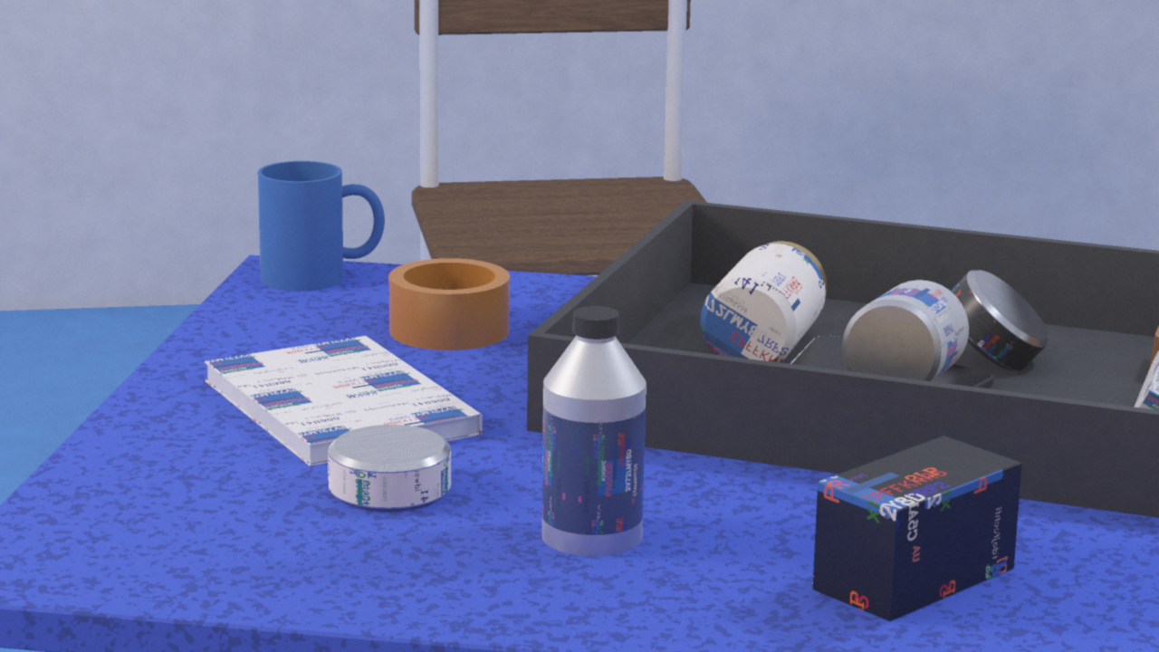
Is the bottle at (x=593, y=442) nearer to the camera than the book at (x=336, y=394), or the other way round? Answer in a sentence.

Between the book at (x=336, y=394) and the bottle at (x=593, y=442), the one that comes first in depth is the bottle.

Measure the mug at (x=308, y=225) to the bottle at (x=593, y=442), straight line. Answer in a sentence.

The direct distance between the mug at (x=308, y=225) and the bottle at (x=593, y=442) works out to 2.0 ft.

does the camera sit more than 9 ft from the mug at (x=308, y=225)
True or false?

False

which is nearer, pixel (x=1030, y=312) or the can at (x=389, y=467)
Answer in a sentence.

Comparing how far pixel (x=1030, y=312) and the can at (x=389, y=467) are from the camera, the nearer is the can at (x=389, y=467).

